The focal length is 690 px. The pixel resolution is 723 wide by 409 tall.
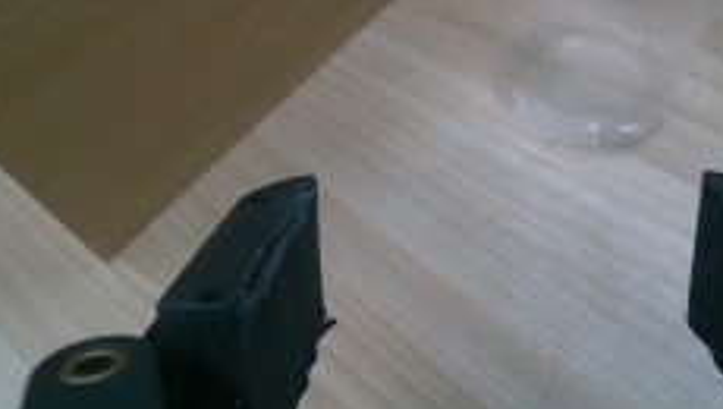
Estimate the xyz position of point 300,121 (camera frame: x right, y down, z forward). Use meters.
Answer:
(-0.016, -0.023, 0.194)

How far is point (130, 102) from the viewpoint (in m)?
0.158

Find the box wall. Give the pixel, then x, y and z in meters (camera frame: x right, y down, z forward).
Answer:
(174, 17), at (-0.040, -0.041, 0.154)

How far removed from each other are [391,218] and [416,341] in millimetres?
33

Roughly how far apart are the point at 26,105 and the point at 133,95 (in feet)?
0.077

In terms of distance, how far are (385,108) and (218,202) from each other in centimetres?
5.1

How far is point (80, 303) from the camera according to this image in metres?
0.176

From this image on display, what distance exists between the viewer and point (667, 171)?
167mm

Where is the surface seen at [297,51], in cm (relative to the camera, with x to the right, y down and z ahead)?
(-1.7, -4.2, 19.1)

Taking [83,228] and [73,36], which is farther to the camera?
[83,228]

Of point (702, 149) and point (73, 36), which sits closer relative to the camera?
point (73, 36)

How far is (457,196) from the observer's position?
0.174 m

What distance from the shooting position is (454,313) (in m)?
0.159

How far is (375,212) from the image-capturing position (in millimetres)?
176

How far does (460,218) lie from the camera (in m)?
0.171

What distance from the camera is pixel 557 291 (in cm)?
15.7

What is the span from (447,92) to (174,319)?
0.445 feet

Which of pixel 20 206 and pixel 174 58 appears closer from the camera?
pixel 174 58
